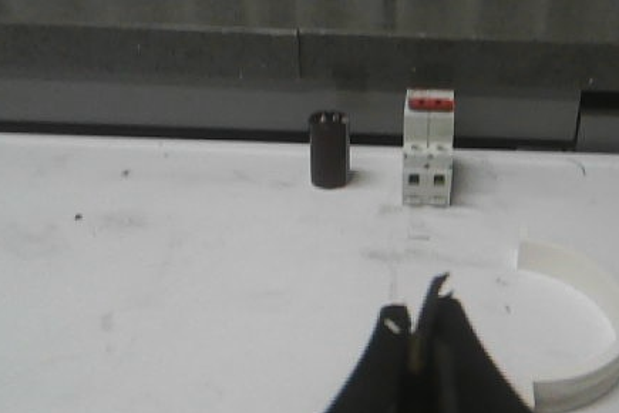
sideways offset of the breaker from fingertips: 0.8 centimeters to the right
